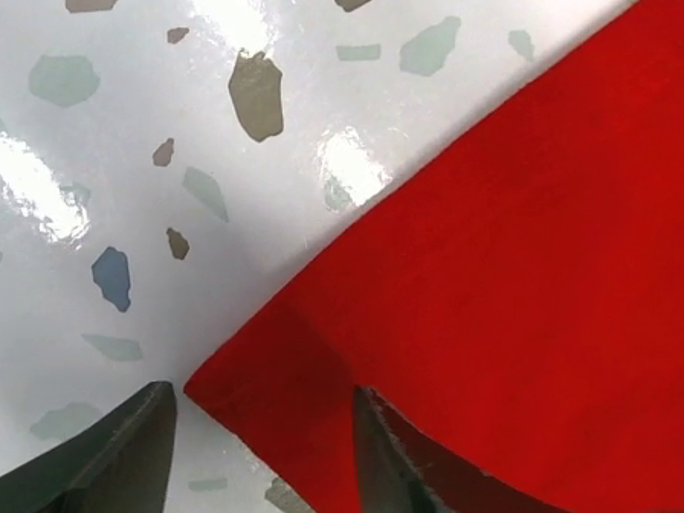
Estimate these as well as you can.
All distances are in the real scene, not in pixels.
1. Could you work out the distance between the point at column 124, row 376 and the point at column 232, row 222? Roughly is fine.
5 centimetres
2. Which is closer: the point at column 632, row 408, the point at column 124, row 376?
the point at column 124, row 376
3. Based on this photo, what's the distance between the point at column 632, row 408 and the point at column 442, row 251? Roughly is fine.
8 centimetres
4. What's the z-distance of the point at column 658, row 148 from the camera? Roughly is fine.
16 centimetres
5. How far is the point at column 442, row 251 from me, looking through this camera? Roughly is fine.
16 centimetres
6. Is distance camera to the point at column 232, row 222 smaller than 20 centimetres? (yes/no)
yes
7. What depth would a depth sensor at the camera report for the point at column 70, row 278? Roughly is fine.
14 centimetres
